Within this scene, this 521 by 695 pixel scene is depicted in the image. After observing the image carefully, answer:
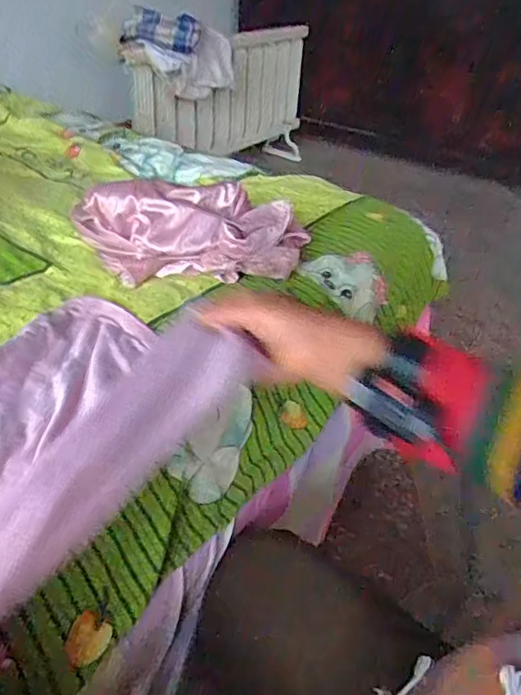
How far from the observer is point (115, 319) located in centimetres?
61.9

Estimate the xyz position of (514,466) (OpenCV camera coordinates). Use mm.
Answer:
(187, 88, 387)

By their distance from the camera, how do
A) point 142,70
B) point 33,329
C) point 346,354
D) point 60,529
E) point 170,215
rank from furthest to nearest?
point 142,70, point 170,215, point 33,329, point 346,354, point 60,529

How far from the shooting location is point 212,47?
7.215ft

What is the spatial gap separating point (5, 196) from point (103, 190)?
293mm

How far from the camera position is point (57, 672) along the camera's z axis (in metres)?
0.364

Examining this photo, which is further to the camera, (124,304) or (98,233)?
(98,233)

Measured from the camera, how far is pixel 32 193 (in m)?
0.917

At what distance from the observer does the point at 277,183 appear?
0.954 metres

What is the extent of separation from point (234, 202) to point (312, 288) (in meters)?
0.188

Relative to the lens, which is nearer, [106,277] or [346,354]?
[346,354]

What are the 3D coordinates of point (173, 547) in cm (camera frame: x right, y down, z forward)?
(-7.3, 16.8, 44.3)

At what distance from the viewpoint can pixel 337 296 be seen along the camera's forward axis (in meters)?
0.690

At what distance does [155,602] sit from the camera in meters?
0.431

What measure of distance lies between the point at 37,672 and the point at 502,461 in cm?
36.1

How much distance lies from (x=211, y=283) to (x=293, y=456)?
248mm

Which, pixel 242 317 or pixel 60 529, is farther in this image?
pixel 242 317

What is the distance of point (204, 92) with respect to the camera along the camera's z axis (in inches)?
92.83

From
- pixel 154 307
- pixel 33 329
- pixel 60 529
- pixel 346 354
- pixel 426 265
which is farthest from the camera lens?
pixel 426 265

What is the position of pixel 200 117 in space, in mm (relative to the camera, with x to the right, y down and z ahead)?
(-294, -1121, 2570)

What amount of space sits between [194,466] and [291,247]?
0.372 meters

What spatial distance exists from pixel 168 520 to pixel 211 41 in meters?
2.259

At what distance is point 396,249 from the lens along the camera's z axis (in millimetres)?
848
